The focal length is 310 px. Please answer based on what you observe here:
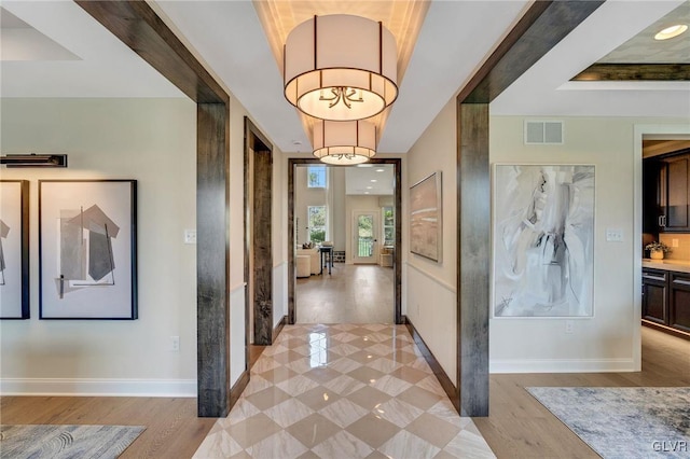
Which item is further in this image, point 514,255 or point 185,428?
point 514,255

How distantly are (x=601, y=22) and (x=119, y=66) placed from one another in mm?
2839

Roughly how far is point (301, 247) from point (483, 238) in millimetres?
8422

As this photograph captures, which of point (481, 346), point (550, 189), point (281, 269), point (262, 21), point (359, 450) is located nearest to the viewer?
point (262, 21)

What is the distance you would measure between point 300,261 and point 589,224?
6.87m

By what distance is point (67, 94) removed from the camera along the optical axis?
2521mm

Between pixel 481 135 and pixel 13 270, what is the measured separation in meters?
3.90

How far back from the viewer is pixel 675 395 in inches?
102

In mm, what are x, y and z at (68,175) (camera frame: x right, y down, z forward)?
(-2291, -451, 2570)

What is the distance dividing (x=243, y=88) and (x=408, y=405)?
2.78m

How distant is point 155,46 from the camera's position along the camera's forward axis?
1593 mm

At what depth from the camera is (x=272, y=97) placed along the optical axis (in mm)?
2516

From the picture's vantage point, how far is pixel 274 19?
1.87 metres

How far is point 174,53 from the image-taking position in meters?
1.66

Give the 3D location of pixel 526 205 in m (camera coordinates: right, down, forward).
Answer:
(1.75, -0.23, 2.98)

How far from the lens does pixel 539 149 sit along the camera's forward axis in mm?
3039

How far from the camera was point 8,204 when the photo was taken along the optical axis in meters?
2.54

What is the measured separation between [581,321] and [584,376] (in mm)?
508

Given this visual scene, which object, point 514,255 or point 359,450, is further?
point 514,255

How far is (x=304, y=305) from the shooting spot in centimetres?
567

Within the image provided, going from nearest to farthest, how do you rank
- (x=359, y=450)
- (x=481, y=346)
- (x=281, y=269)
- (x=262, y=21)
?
(x=262, y=21) → (x=359, y=450) → (x=481, y=346) → (x=281, y=269)

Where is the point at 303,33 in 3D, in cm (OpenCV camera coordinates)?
(-19, -91, 144)

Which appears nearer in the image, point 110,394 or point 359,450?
point 359,450
